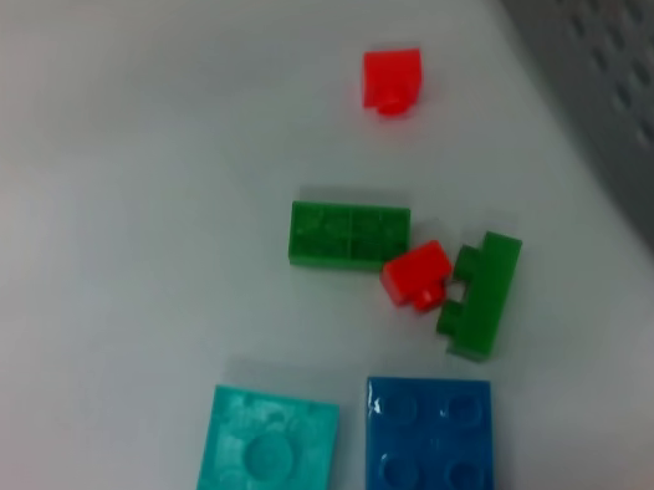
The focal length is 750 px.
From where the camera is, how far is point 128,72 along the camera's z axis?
0.743ft

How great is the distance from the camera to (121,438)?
0.20 metres

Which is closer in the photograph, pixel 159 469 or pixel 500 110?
pixel 159 469

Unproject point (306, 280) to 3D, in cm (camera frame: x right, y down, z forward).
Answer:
(-0.6, 1.0, 20.8)

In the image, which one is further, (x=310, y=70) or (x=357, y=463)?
(x=310, y=70)

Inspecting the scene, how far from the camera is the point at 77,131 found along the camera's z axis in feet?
0.73

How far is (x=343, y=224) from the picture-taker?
0.20m

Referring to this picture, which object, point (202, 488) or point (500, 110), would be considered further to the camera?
point (500, 110)

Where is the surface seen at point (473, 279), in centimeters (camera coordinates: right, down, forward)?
(3.8, 0.9, 19.6)

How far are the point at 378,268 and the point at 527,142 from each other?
0.06m

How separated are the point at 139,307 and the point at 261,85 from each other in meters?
0.07

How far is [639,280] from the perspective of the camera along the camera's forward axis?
207mm

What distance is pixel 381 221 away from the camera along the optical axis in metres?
0.20

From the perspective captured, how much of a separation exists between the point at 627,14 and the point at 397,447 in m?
0.11

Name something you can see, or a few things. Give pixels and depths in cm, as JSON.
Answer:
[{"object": "blue square block", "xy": [428, 458], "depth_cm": 18.5}, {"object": "teal square block", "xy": [266, 458], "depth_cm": 18.4}]

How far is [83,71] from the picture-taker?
0.23 m

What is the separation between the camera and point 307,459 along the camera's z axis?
0.604 feet

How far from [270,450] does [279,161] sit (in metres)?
0.08
